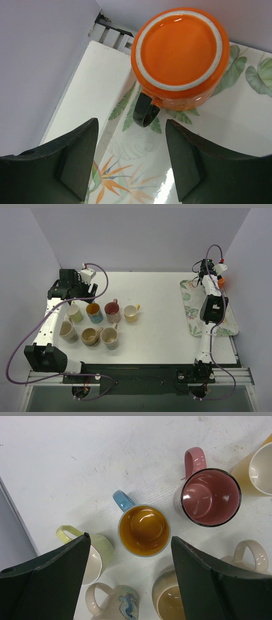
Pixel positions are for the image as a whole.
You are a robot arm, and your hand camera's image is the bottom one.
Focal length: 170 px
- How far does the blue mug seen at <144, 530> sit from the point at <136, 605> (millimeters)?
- about 159 millimeters
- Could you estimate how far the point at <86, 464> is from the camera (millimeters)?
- about 383 millimeters
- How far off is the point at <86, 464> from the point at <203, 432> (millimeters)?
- about 263 millimeters
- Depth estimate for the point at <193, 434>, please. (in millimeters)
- about 348 millimeters
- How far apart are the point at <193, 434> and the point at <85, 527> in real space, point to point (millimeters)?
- about 316 millimeters
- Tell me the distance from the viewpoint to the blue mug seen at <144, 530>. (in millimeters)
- about 373 millimeters
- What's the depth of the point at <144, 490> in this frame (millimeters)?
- about 371 millimeters
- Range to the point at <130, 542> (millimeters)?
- about 301 millimeters
